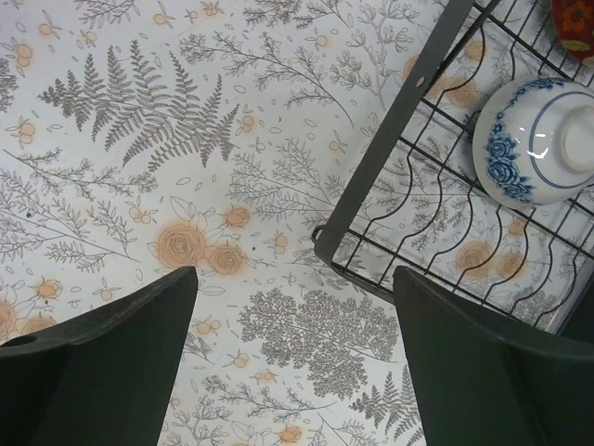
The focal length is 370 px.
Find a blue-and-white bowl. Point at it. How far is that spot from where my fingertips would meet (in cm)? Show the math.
Where the fingertips would meet: pixel (293, 274), depth ≈ 14.9 cm
Blue-and-white bowl: pixel (534, 139), depth ≈ 28.1 cm
Forward = object depth - fingertip depth = 28.1 - 14.9 = 13.2 cm
Right of the fingertips ≈ 18.6 cm
Down from the fingertips ≈ -8.7 cm
Straight-line distance = sqrt(forward^2 + right^2 + down^2) = sqrt(13.2^2 + 18.6^2 + (-8.7)^2) = 24.4 cm
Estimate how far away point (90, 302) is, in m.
0.32
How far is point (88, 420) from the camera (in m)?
0.07
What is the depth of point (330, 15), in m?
0.31
